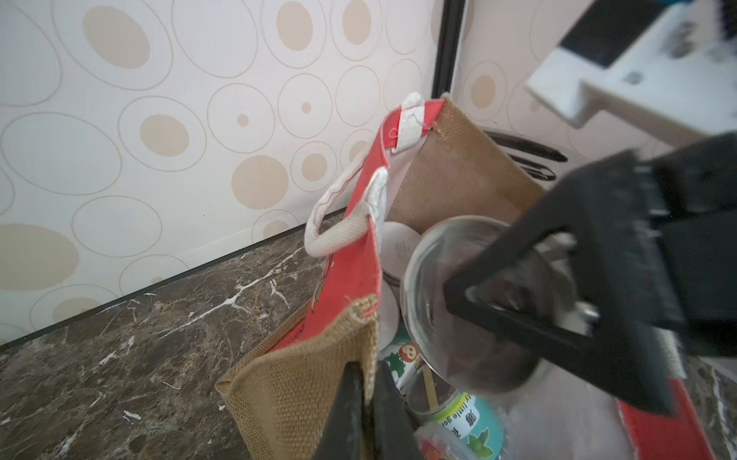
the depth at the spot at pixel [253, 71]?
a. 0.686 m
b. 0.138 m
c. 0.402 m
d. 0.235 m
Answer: c
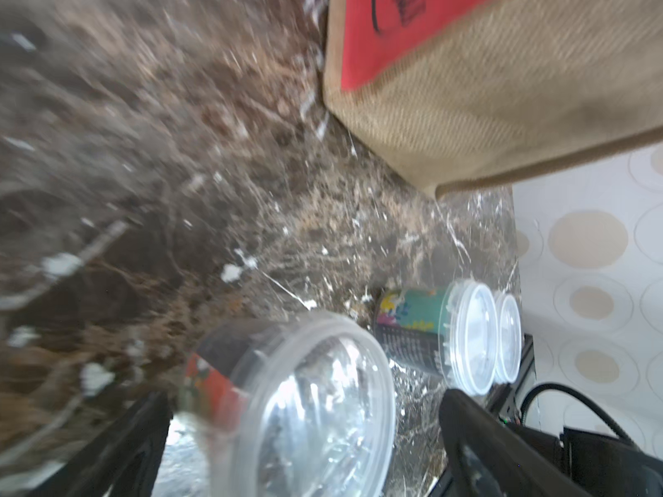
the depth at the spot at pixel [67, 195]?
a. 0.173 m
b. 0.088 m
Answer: b
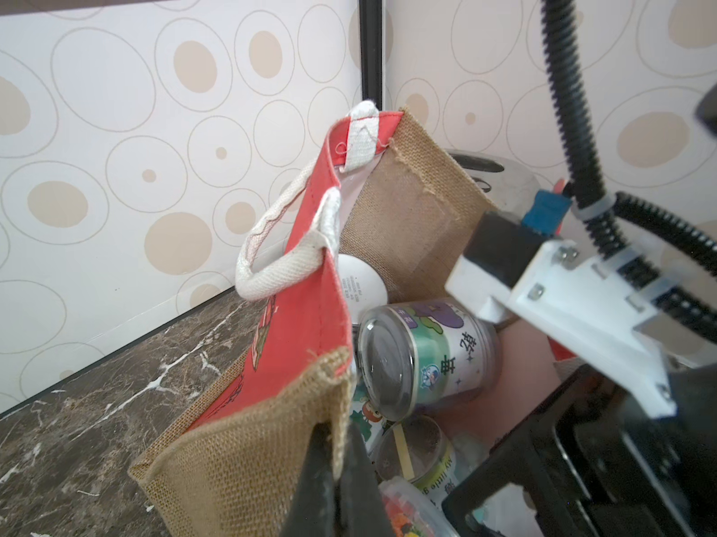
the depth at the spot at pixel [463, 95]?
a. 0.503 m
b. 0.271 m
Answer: a
